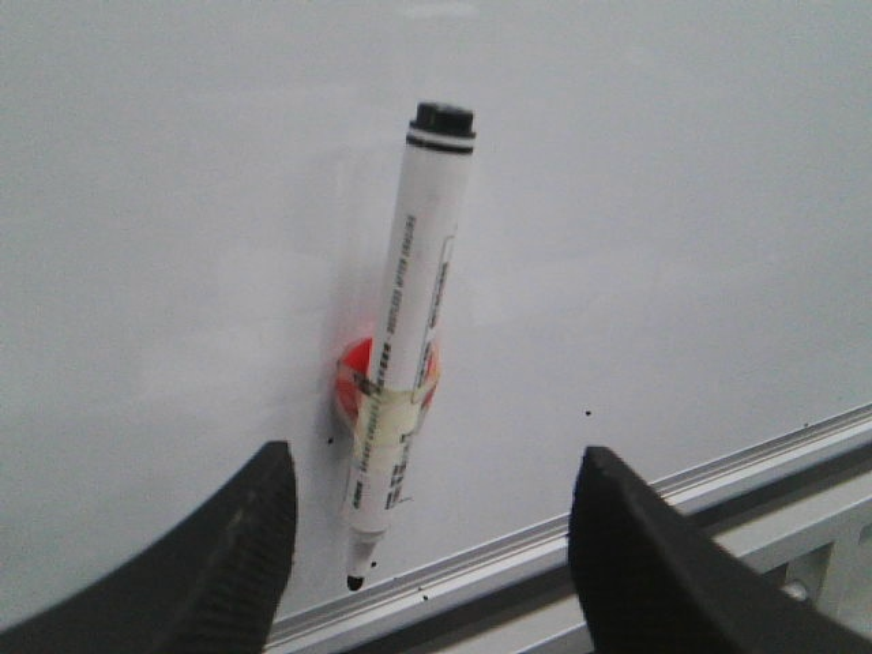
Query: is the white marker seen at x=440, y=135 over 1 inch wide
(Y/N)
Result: N
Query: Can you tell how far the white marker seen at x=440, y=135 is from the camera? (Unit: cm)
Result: 14.4 centimetres
